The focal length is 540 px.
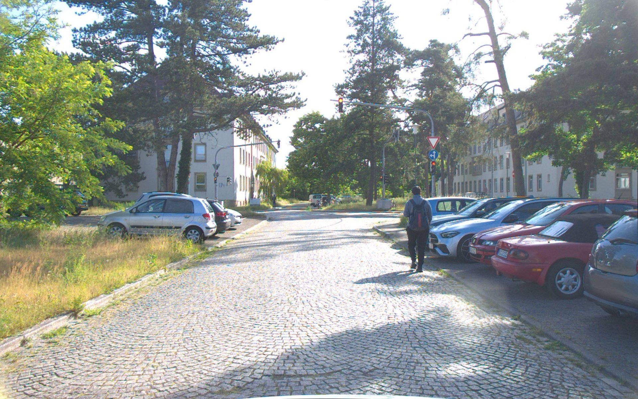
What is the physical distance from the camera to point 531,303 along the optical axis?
26.3 ft

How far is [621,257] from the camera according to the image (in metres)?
6.25

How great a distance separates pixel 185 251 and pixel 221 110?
22.6 m

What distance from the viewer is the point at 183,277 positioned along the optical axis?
34.7 ft

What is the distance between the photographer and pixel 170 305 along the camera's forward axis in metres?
7.80

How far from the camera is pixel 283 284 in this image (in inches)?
364

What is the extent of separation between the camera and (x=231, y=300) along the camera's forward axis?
804 cm

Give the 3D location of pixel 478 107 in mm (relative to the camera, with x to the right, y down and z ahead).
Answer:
(10038, -5497, 34889)

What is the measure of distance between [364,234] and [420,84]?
3737cm

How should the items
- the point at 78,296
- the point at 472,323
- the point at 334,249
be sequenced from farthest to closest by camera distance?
the point at 334,249 → the point at 78,296 → the point at 472,323

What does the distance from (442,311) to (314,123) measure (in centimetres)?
6848

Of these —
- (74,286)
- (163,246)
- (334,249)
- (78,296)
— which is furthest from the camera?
(334,249)

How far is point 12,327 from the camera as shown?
5.98 metres

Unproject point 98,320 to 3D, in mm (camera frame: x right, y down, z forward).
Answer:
(-3003, 1571, 7132)

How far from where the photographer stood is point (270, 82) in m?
39.0

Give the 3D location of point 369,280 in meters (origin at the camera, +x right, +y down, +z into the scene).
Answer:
(0.84, 1.48, 9.94)

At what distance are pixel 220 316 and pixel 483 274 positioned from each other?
5995 mm

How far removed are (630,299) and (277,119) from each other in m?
32.6

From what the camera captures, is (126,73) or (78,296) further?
(126,73)

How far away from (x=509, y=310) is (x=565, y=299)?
1.18m

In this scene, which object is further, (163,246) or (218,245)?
(218,245)

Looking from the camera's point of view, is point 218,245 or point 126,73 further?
point 126,73

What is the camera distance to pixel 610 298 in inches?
253
